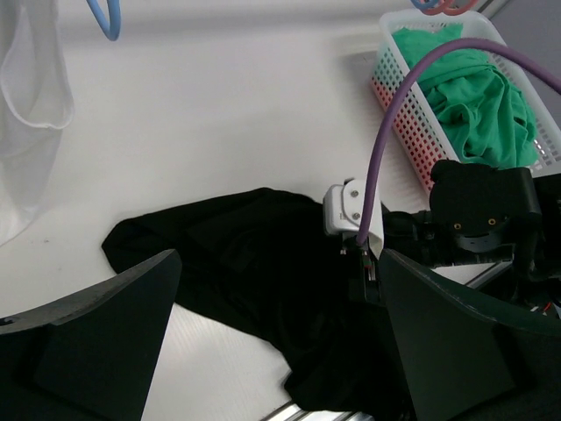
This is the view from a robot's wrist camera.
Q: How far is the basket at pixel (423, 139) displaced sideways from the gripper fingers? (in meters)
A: About 0.209m right, I think.
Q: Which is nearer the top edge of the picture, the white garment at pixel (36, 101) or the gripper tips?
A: The white garment at pixel (36, 101) is closer to the top edge than the gripper tips.
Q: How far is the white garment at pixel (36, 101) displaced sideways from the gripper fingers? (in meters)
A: About 0.165m left, I think.
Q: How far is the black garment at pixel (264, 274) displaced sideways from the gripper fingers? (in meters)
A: About 0.020m left, I think.
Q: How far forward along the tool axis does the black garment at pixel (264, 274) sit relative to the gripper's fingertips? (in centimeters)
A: 12.1cm ahead.
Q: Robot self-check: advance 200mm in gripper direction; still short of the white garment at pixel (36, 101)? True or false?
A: false
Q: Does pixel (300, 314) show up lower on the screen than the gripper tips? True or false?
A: True.
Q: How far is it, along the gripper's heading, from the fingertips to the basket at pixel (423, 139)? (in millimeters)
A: 324mm forward.
